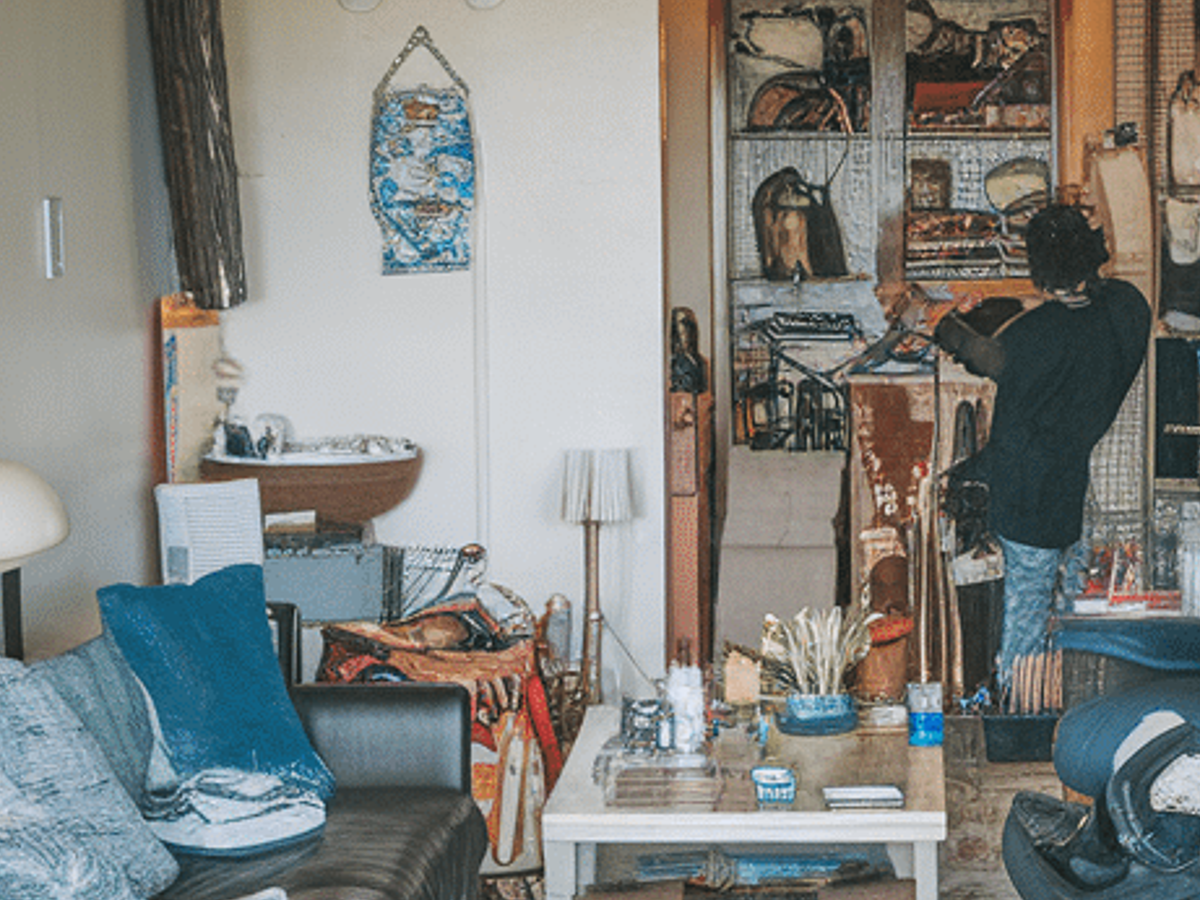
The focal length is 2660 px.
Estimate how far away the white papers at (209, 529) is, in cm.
661.3
